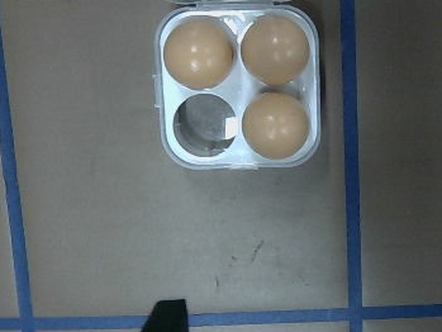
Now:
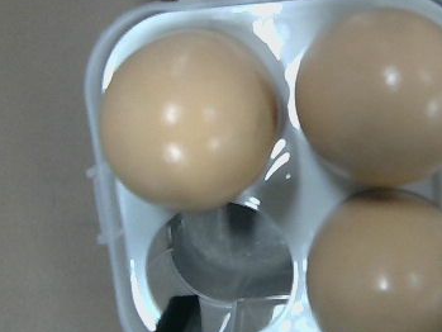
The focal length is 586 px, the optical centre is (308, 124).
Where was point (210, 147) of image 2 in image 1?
[208, 63]
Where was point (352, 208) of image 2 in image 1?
[261, 95]
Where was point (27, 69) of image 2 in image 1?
[115, 33]
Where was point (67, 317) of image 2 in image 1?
[124, 156]
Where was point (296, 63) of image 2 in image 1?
[242, 35]
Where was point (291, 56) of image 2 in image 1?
[240, 32]
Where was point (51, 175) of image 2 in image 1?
[122, 85]
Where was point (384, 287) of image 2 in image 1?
[270, 122]
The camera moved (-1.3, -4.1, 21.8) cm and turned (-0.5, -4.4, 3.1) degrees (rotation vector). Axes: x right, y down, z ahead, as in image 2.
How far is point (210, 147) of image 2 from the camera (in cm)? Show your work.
Same point in image 1: (208, 63)
Lens distortion: small
Without the rotation = (208, 63) rotated by (0.5, 4.4, -3.1) degrees = (250, 63)
Disparity in y = 63 − 147 = -84 px
Pixels from centre = 63 − 124 = -61 px
Depth = (focal length × move down − pixels from centre × move ahead) ÷ disparity = (586 × (-4.1) − (-61) × 21.8) ÷ (-84) = (-2402.6 − (-1329.8)) ÷ (-84) = -1072.8 ÷ (-84) = 12.8 cm
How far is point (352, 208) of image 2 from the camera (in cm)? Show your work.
Same point in image 1: (261, 95)
Lens distortion: small
Without the rotation = (261, 95) rotated by (0.5, 4.4, -3.1) degrees = (304, 91)
Disparity in y = 91 − 208 = -117 px
Pixels from centre = 91 − 124 = -33 px
Depth = (focal length × move down − pixels from centre × move ahead) ÷ disparity = (586 × (-4.1) − (-33) × 21.8) ÷ (-117) = (-2402.6 − (-719.4)) ÷ (-117) = -1683.2 ÷ (-117) = 14.4 cm
